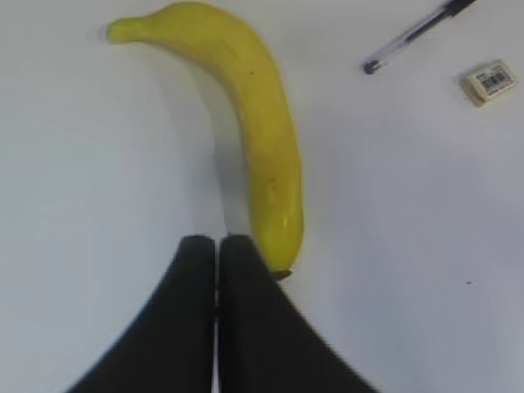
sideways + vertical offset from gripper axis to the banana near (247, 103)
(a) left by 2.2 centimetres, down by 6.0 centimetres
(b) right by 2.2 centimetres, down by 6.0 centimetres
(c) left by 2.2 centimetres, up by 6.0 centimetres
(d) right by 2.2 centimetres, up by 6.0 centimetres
b
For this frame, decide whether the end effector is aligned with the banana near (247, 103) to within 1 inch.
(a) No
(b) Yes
a
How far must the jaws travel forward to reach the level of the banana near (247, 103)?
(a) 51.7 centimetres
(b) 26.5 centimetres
b
